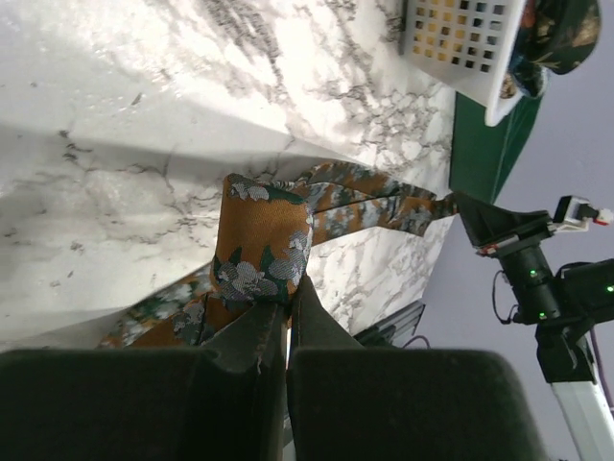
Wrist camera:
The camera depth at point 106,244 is 190 millimetres.
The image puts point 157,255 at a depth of 220 millimetres.
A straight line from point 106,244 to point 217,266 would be 109 millimetres long.
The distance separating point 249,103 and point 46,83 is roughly 113 millimetres.
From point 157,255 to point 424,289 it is 833 millimetres.
